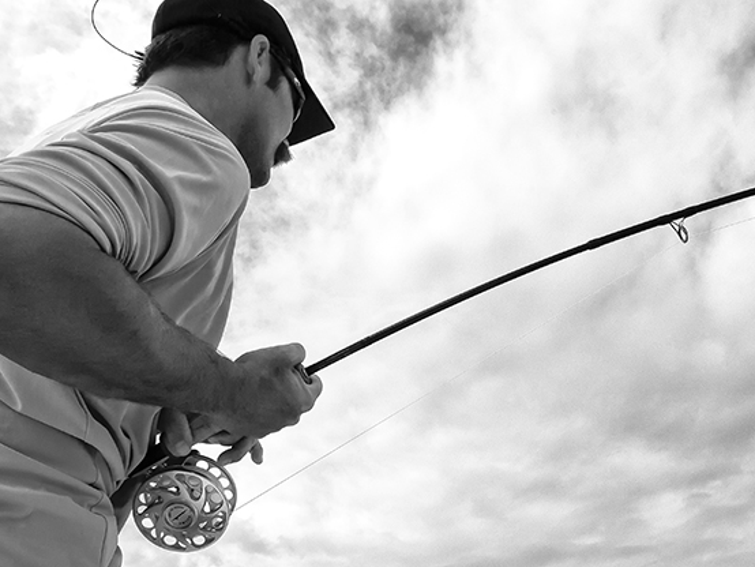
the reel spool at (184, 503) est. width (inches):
4
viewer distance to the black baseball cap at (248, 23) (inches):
48
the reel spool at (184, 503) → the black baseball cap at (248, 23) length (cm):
55
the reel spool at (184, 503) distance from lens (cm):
120
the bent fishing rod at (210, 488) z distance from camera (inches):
47
